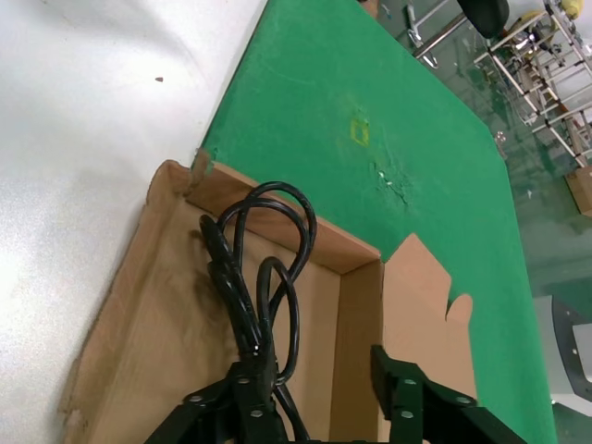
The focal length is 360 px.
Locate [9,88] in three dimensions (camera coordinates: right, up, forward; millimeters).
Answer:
(-201, 95, 249)

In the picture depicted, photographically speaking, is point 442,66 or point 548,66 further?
point 548,66

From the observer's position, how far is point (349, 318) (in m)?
0.335

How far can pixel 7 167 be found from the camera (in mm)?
232

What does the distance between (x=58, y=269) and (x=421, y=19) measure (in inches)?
134.57

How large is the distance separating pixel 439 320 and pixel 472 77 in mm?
3939

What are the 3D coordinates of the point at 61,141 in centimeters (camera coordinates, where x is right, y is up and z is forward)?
(-17.0, 6.0, 25.7)

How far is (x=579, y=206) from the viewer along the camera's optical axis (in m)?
4.144

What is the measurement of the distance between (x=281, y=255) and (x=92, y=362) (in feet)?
0.582

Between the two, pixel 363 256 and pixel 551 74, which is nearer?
pixel 363 256

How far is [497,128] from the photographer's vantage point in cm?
352.8

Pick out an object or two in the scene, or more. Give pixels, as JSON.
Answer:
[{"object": "cord", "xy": [254, 305]}]

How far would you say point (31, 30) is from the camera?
0.895ft

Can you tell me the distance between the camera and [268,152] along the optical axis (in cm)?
36.5

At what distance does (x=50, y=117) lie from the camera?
0.848 ft

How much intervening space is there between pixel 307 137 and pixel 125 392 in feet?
0.991

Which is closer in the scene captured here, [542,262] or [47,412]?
[47,412]

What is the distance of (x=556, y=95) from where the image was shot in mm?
4088
